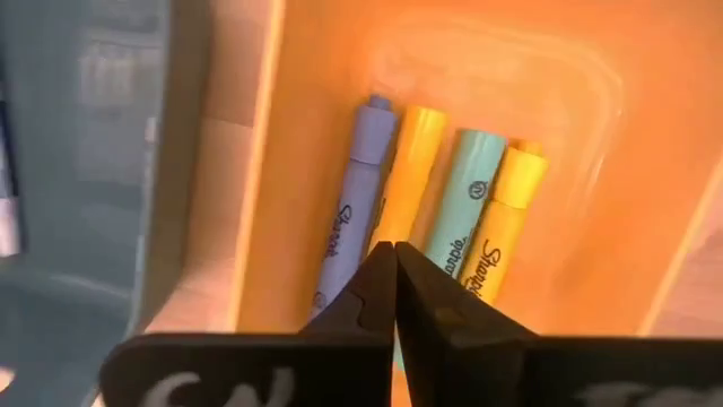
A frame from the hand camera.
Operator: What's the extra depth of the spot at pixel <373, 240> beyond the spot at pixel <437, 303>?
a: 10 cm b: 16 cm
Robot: a
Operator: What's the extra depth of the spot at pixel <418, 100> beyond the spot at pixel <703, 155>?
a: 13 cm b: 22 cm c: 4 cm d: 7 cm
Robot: c
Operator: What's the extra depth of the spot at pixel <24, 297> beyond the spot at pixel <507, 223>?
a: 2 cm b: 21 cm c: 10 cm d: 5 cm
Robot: d
